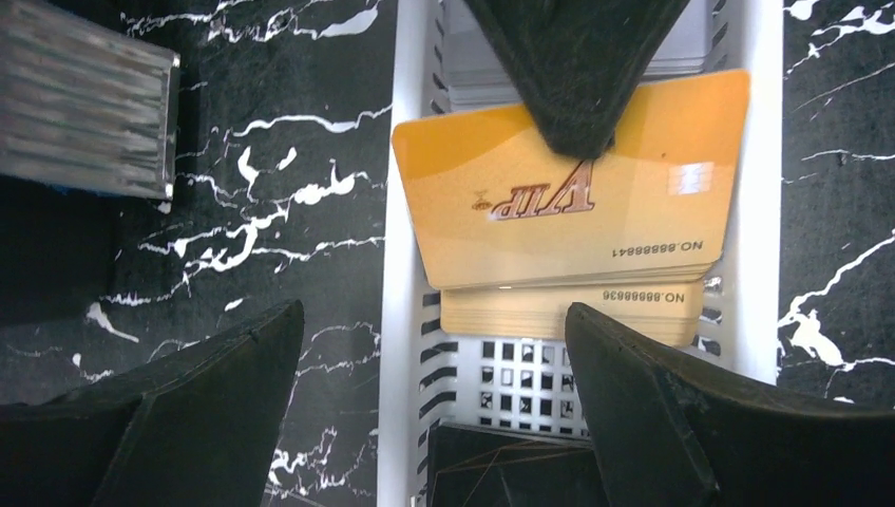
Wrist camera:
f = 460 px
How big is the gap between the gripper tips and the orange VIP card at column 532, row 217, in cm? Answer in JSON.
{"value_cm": 4.6}
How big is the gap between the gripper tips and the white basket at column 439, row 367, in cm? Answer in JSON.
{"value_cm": 3.3}
